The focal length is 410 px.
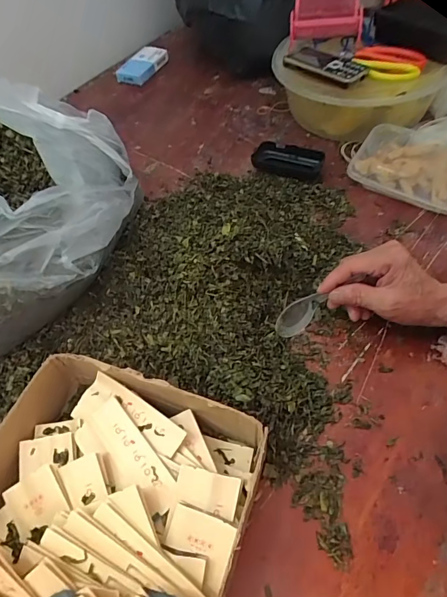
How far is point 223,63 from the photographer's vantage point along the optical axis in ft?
2.559

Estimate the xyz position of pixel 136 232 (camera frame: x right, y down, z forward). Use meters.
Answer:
(-0.115, -0.086, 0.536)

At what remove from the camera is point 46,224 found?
394 mm

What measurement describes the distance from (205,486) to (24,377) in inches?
9.45

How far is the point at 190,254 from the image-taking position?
1.519 feet

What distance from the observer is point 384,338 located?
0.461 metres

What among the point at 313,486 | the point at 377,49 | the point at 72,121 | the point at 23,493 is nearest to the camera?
the point at 23,493

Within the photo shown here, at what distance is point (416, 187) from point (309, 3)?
343 millimetres

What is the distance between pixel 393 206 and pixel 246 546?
1.506 feet

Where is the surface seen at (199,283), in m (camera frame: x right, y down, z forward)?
(-0.026, -0.016, 0.441)

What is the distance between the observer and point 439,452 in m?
0.390

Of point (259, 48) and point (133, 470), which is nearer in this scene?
point (133, 470)

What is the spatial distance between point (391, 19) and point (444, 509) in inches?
26.77

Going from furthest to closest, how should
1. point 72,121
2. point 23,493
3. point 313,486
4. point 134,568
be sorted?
1. point 72,121
2. point 313,486
3. point 23,493
4. point 134,568

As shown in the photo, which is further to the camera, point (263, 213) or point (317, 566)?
point (263, 213)

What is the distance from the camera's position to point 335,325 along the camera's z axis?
475 mm

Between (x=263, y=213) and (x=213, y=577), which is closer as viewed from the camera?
(x=213, y=577)

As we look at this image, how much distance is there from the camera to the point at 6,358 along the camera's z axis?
458 millimetres

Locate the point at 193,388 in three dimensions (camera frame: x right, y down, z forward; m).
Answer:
(-0.031, 0.095, 0.432)

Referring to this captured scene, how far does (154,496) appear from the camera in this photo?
34.2cm

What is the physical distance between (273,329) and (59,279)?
233mm

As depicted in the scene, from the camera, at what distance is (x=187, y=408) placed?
0.389 meters

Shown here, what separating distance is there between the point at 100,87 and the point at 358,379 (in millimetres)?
790
